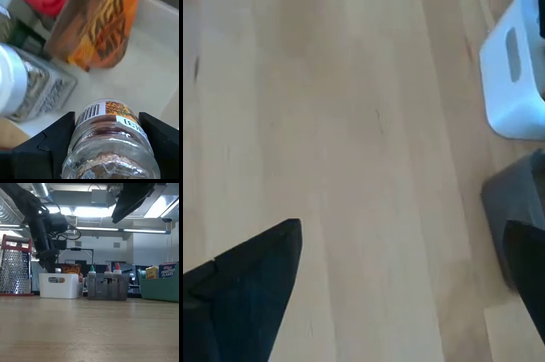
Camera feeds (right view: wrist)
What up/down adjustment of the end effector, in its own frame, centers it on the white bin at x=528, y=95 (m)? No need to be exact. up 0.02
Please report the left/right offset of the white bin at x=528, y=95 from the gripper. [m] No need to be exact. right 0.13
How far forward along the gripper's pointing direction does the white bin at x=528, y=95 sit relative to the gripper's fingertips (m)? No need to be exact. 0.21
